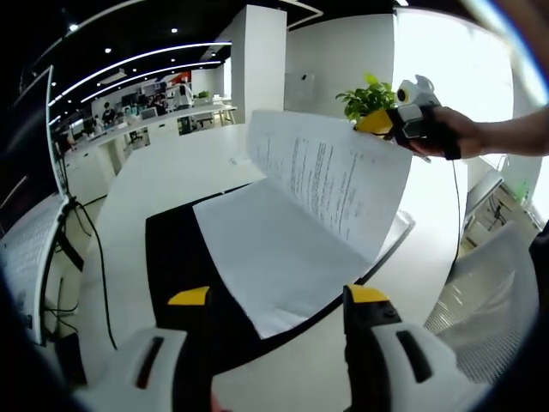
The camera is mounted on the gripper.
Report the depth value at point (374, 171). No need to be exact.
Its depth is about 19 cm.
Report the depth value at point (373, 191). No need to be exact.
Its depth is about 20 cm.
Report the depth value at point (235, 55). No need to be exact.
Its depth is about 214 cm.
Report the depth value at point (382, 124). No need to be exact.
Its depth is about 18 cm.
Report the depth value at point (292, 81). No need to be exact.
Its depth is about 292 cm.
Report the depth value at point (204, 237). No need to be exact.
Its depth is about 28 cm.
